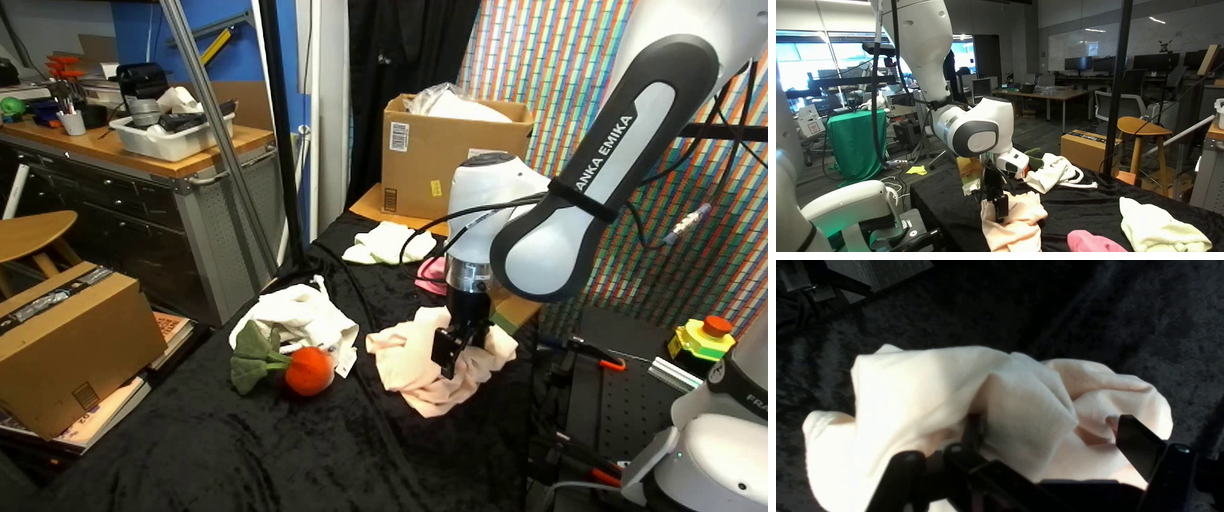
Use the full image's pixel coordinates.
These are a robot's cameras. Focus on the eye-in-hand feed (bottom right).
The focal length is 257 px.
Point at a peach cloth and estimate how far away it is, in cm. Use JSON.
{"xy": [1024, 411], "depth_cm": 14.1}
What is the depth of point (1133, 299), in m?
0.192
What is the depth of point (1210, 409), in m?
0.215
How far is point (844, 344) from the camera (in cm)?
19.1
